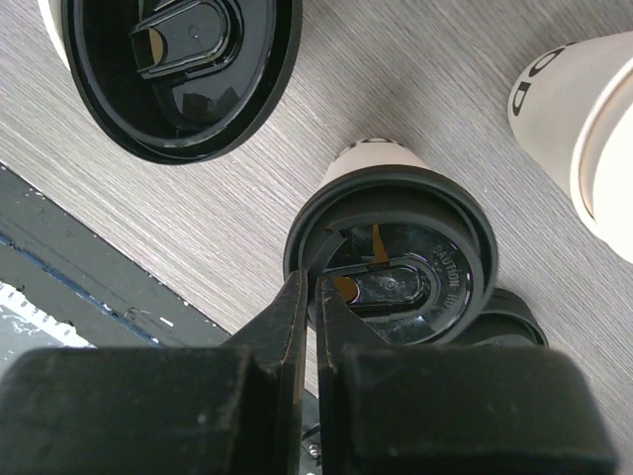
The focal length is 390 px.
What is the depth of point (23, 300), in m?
0.337
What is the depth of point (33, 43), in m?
0.241
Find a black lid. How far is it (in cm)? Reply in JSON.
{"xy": [179, 78], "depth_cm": 14.0}
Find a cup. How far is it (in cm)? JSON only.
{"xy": [406, 244], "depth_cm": 14.6}
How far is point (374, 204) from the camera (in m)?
0.141
